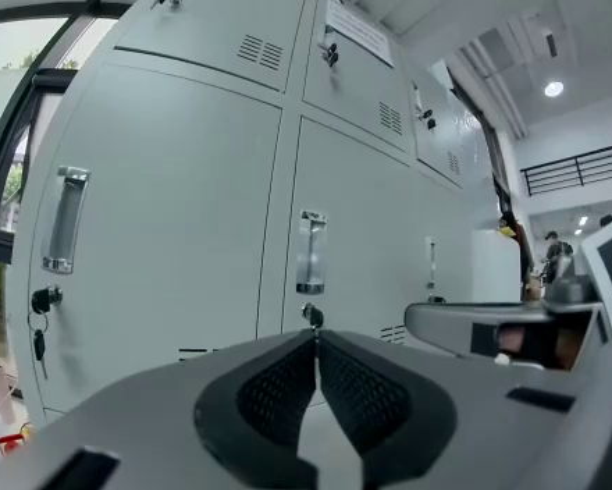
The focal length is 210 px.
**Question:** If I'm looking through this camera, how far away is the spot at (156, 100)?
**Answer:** 0.189m

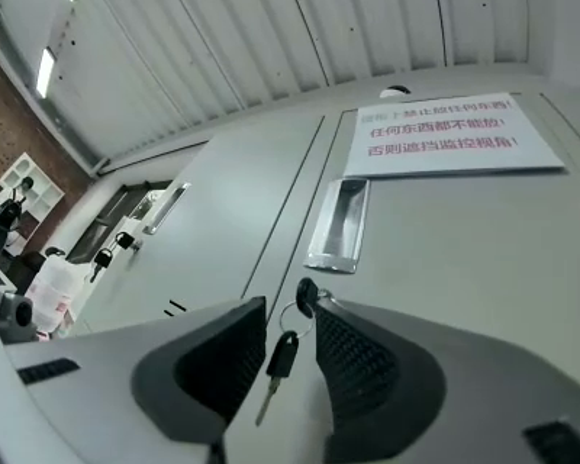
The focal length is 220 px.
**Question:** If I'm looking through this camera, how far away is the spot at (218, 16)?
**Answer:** 0.976m

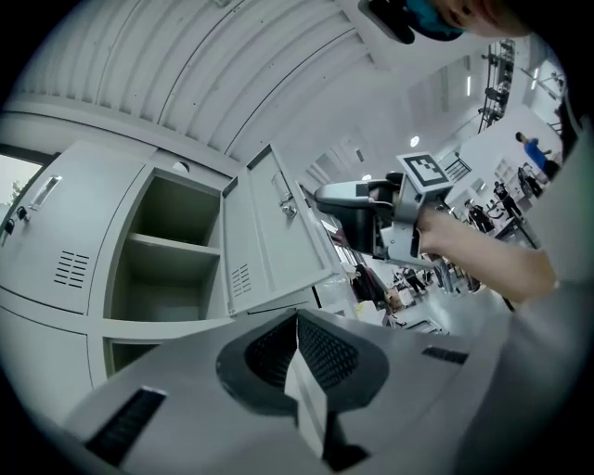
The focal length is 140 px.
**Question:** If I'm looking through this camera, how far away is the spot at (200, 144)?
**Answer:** 1.063m

